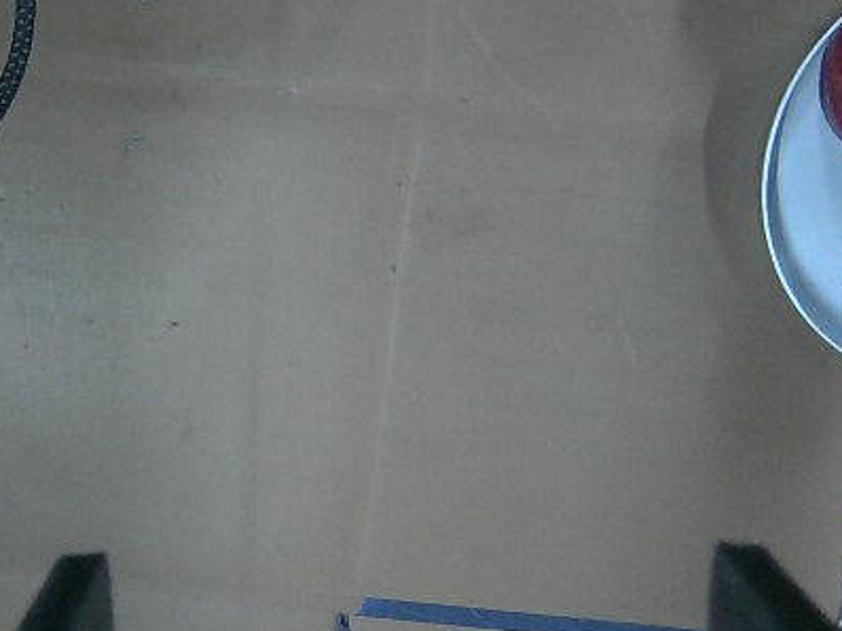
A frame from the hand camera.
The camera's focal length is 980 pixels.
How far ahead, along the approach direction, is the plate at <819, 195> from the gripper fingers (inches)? 10.4 inches in the pointing direction.
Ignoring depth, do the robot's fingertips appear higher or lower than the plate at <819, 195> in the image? In the image, the robot's fingertips appear lower than the plate at <819, 195>.
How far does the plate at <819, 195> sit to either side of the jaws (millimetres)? 196 millimetres to the right.
